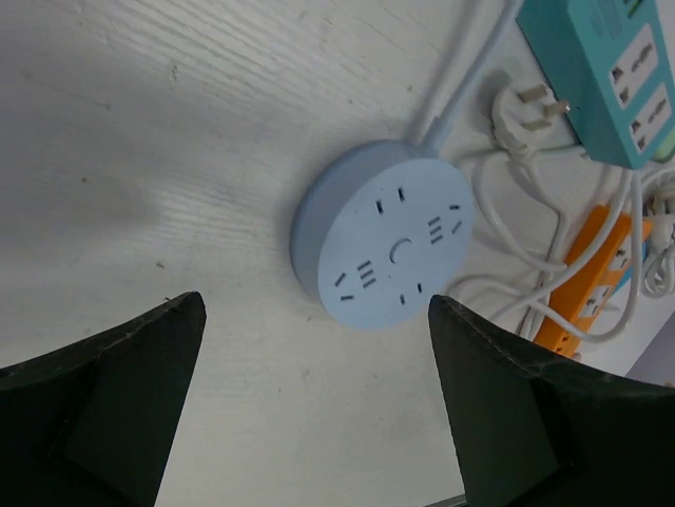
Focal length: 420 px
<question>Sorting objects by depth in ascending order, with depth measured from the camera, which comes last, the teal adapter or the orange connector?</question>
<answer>the orange connector</answer>
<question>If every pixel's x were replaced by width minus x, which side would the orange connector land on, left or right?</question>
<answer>left</answer>
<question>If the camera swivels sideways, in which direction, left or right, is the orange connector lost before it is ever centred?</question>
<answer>left</answer>
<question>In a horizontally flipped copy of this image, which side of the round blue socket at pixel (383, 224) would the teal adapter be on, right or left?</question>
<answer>left</answer>
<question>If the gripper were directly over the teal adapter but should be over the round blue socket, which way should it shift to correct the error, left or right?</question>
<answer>left</answer>
